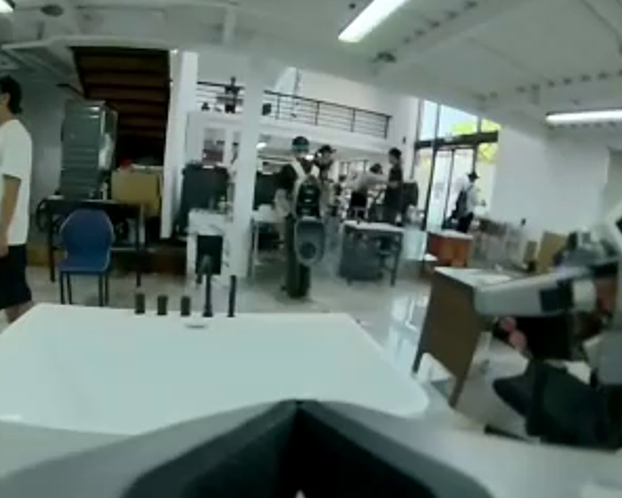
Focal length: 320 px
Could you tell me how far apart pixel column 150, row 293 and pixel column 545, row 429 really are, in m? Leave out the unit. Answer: 3.15
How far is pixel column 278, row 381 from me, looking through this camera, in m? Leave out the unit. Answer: 1.39
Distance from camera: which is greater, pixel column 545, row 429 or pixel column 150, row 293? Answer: pixel column 150, row 293
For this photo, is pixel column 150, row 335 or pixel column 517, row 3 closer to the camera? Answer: pixel column 150, row 335
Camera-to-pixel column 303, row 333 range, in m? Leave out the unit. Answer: 1.42
